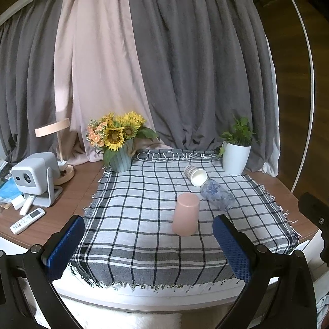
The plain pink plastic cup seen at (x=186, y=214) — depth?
About 36.2 centimeters from the camera.
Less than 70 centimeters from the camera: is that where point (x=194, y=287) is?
Yes
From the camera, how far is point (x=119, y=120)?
Point (x=119, y=120) sits about 60.7 centimeters away.
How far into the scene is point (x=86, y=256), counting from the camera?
About 30.7 centimeters.
